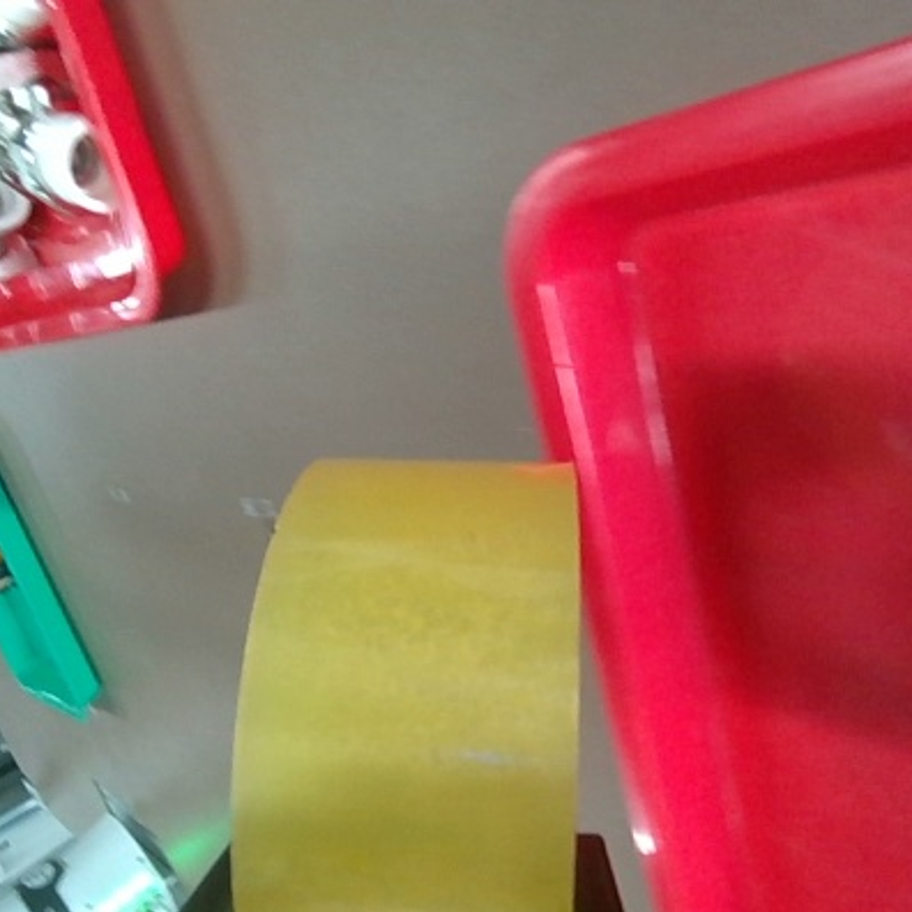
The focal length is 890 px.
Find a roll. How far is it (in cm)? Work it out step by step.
Location: (408, 712)
Edges: (233, 752), (576, 759)
Apparent size = sqrt((576 - 233)^2 + (759 - 752)^2) = 343 px
Actual size ≈ 4.8 cm
Distance from the camera = focal length * actual size / apparent size = 890 * 4.8 / 343 = 12.5 cm
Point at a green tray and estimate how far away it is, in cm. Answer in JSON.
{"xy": [28, 620], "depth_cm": 100.1}
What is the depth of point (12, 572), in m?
0.904
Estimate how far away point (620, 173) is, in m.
0.223
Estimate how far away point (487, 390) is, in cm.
33.4
